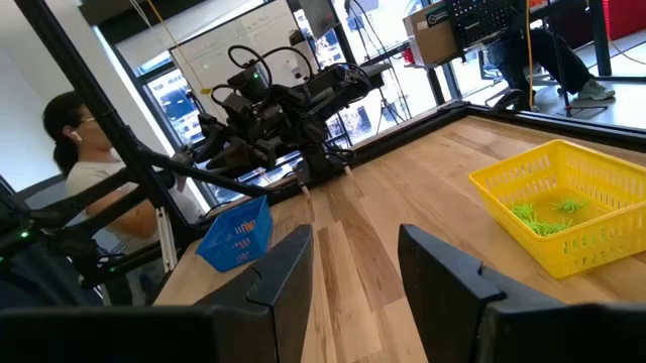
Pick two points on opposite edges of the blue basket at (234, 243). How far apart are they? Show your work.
True size ≈ 14.2 cm
Opposite edges: (197, 253), (272, 221)
Size in pixels = sqrt((272 - 197)^2 + (253 - 221)^2) = 82 px
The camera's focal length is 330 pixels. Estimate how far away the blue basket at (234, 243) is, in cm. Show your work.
Distance from the camera = focal length * true size / size in pixels = 330 * 14.2 / 82 = 57.1 cm
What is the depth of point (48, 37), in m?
0.61
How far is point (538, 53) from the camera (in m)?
2.60
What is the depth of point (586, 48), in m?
3.05
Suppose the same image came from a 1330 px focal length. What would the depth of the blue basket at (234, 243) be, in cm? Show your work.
Distance from the camera = focal length * true size / size in pixels = 1330 * 14.2 / 82 = 230.3 cm
